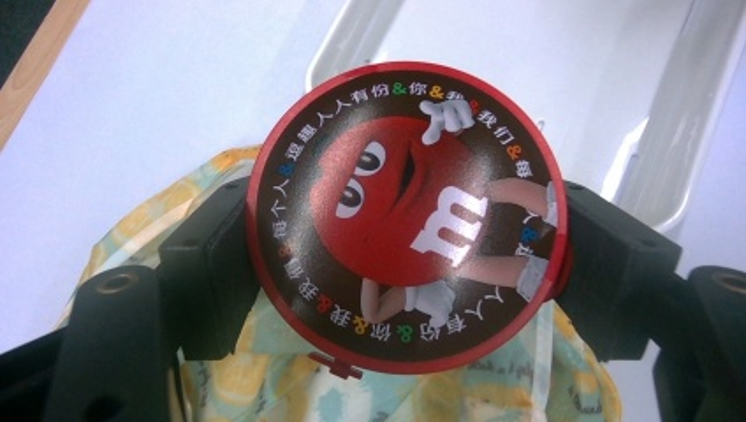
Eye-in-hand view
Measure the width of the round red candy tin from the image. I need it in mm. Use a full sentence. To grasp the round red candy tin, the gripper must open about 71 mm.
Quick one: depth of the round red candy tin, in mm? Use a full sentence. The estimated depth of the round red candy tin from the camera is 88 mm.
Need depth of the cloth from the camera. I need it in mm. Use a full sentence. From the lens, the cloth is about 166 mm away.
